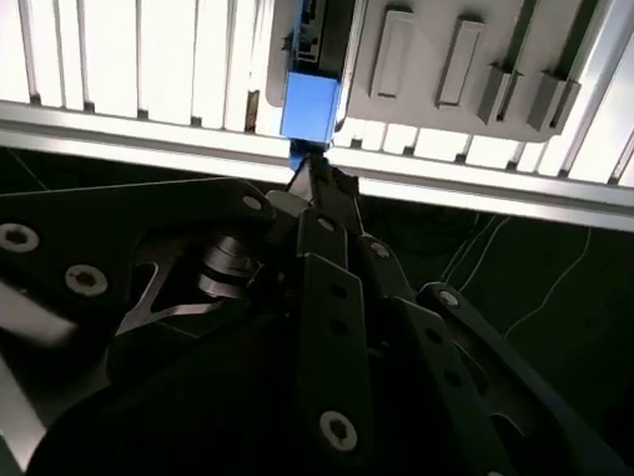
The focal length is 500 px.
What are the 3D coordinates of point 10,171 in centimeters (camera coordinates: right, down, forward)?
(-81.3, -17.5, 124.6)

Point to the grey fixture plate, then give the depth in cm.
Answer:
[446, 3], 30.9 cm

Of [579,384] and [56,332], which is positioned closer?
[56,332]

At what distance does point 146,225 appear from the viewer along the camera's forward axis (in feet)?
0.290

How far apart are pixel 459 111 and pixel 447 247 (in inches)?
43.16

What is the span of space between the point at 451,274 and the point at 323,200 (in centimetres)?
136.6

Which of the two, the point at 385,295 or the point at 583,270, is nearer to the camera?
the point at 385,295

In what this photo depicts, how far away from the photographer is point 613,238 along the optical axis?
1418 mm

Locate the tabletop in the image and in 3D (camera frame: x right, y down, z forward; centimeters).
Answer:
[71, 28], at (-16.6, -14.2, 31.8)

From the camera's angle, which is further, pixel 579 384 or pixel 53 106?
pixel 579 384

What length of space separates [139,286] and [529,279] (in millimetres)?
1533

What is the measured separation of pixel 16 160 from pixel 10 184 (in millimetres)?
77

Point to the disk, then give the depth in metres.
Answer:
(316, 15), 0.178 metres

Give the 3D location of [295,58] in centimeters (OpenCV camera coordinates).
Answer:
(-0.8, -6.9, 18.6)

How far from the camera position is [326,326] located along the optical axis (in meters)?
0.084

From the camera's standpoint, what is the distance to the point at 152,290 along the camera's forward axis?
0.097 meters

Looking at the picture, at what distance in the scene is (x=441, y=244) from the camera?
1395 millimetres

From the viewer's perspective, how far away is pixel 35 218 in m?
0.075

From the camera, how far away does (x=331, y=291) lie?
0.310 ft

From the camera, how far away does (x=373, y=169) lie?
383 mm
